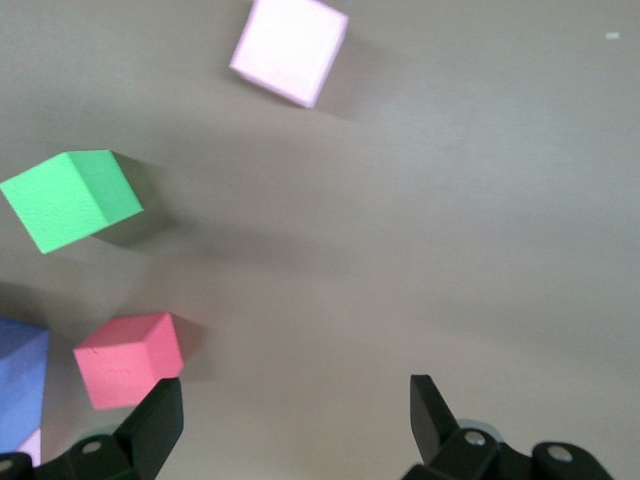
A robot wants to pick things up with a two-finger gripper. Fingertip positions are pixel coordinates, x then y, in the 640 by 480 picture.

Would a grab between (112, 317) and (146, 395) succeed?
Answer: Yes

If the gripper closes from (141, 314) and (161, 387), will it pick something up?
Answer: Yes

